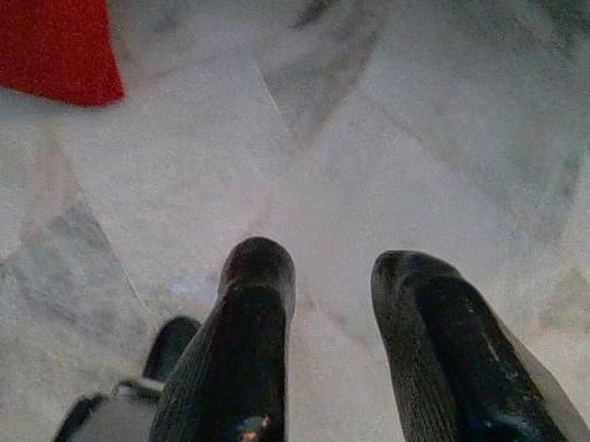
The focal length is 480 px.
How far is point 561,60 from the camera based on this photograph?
70.0 cm

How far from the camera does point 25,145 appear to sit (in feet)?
2.053

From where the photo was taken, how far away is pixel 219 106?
2.133ft

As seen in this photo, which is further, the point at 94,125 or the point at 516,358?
the point at 94,125

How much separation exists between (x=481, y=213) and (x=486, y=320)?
64.5 centimetres

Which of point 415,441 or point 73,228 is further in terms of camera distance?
point 73,228

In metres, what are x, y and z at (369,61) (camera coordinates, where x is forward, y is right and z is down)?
(0.671, 0.101, -0.220)

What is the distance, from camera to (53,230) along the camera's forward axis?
623 mm

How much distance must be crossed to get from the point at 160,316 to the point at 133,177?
191 millimetres

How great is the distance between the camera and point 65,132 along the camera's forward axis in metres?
0.630

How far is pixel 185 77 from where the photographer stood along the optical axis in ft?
2.125

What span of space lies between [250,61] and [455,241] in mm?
375

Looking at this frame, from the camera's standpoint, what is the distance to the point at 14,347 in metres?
0.612

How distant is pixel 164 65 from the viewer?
0.645m

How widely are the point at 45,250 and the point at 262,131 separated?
0.335 meters

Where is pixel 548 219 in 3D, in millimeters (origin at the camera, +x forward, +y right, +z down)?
(682, 353, -1)

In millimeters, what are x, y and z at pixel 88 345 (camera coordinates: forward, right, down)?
(617, -277, 167)

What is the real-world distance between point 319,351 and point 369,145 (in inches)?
11.36

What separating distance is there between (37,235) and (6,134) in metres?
0.142

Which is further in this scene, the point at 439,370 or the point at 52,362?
the point at 52,362

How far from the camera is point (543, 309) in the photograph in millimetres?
675
